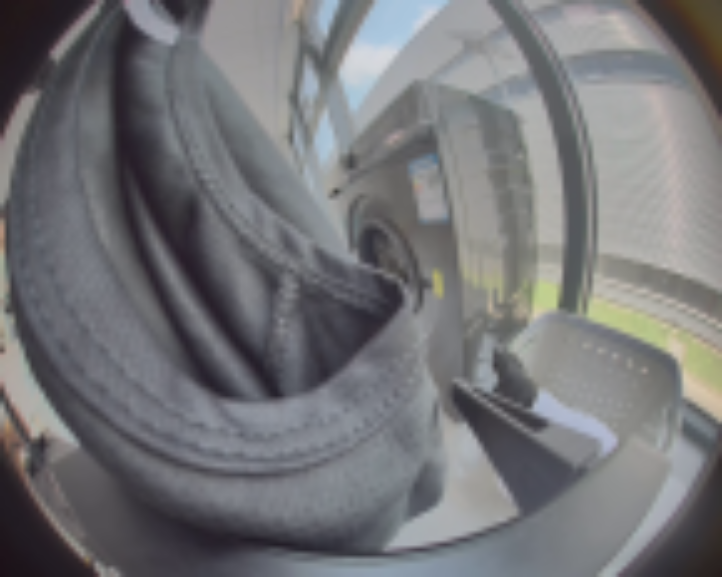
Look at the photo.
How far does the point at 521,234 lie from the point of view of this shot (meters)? 0.364
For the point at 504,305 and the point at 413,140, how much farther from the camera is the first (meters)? 0.141
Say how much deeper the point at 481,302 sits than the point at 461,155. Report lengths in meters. 0.107
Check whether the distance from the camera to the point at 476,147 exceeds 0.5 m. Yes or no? No.
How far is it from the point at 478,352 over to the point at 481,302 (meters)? 0.132
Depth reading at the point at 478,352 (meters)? 0.405
